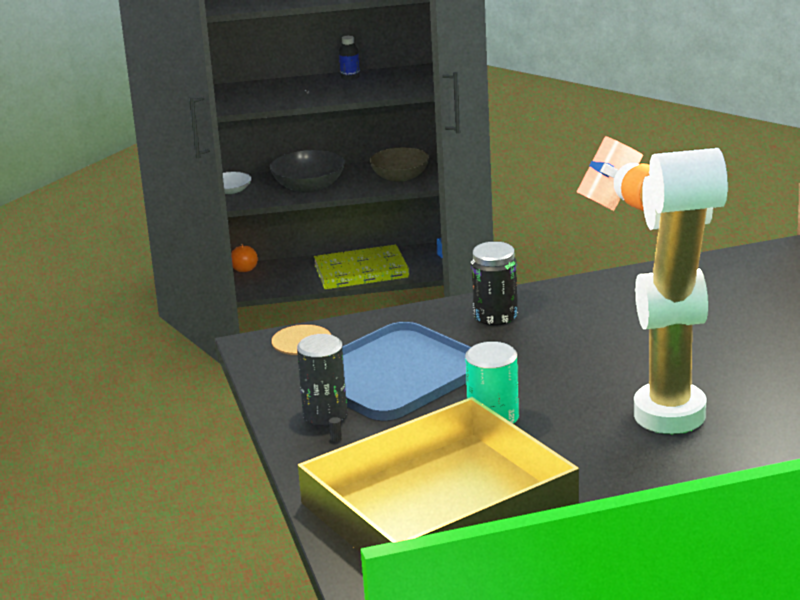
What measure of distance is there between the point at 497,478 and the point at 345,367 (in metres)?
0.404

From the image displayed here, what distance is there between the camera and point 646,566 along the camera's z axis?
6.695 ft

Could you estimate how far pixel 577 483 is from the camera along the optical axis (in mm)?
2465

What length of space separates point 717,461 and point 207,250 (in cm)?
209.1

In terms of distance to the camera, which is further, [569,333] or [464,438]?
[569,333]

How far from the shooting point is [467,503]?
2.501 meters

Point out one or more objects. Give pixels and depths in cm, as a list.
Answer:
- bin (435,477): 256.4 cm
- tray (401,370): 284.3 cm

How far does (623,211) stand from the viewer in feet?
17.218

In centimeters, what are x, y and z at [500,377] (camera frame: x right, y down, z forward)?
(14.3, 11.1, 263.2)

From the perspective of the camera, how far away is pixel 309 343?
2685 millimetres

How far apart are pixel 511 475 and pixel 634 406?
23.6 centimetres

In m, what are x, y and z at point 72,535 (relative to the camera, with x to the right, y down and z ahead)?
(-0.695, 0.500, 3.921)

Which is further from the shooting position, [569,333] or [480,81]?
[480,81]

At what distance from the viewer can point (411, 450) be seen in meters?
2.604

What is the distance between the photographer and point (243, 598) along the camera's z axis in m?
3.685

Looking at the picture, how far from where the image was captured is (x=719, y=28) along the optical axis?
18.943ft

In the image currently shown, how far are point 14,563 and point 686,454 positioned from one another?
1.767 meters
